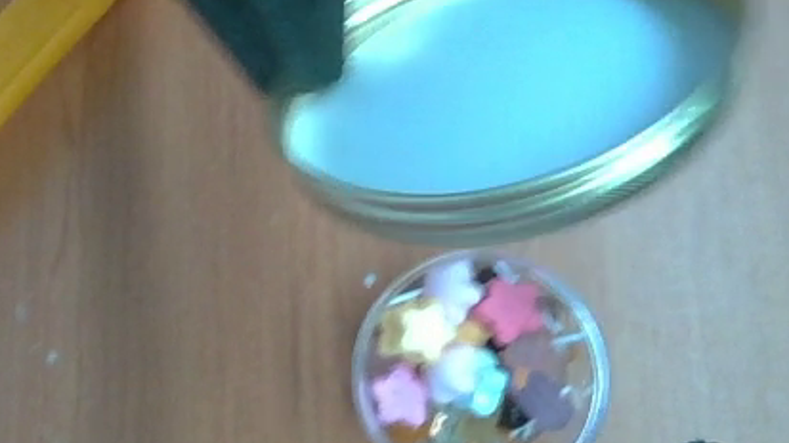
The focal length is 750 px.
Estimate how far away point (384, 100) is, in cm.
14.6
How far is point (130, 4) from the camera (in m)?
0.336
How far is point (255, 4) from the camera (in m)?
0.142
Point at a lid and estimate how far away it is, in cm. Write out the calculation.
Location: (535, 71)
Endpoints: (280, 149), (742, 21)
Span in the image = √((742 − 280)² + (149 − 21)²) = 479 px
Real span ≈ 8.1 cm
Distance = focal length × real span / span in the image = 750 × 8.1 / 479 = 12.7 cm
